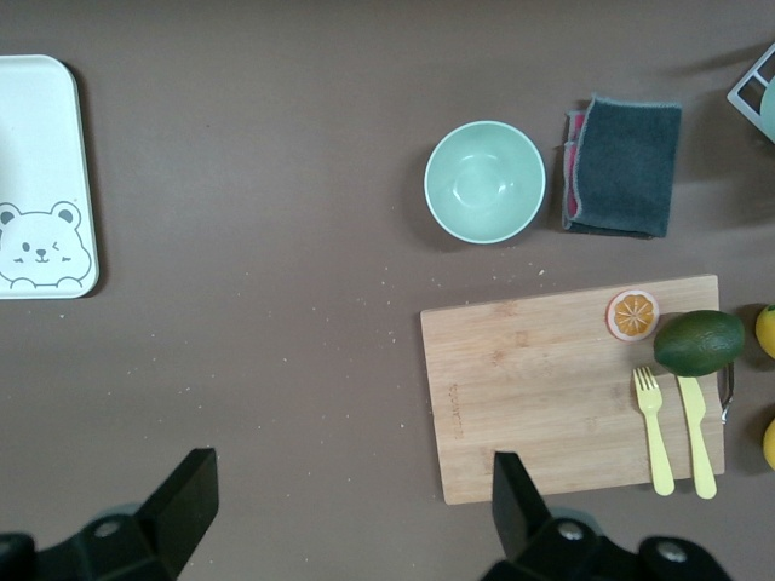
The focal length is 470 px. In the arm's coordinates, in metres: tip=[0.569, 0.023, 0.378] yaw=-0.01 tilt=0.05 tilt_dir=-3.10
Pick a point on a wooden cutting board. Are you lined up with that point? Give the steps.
Wooden cutting board: pixel (530, 374)
Going straight down, the gripper lands at: (394, 305)
Gap right in the picture ≈ 0.155 m
Gap up in the picture ≈ -0.078 m
Picture right, in the arm's axes = (cos(yaw), sin(yaw)) = (cos(-0.01), sin(-0.01)) = (1.000, -0.010)
Picture up, in the arm's axes = (-sin(yaw), cos(yaw)) = (0.010, 1.000)
Move = gap right × picture right + gap up × picture up = 0.155 × (1.000, -0.010) + (-0.078) × (0.010, 1.000) = (0.154, -0.080) m
Target = tip + move = (0.569, 0.023) + (0.154, -0.080) = (0.723, -0.057) m
Distance to move = √(0.154² + (-0.080)²) = 0.174 m
Lined up (within 0.02 m)? 0.174 ≥ 0.02, so no
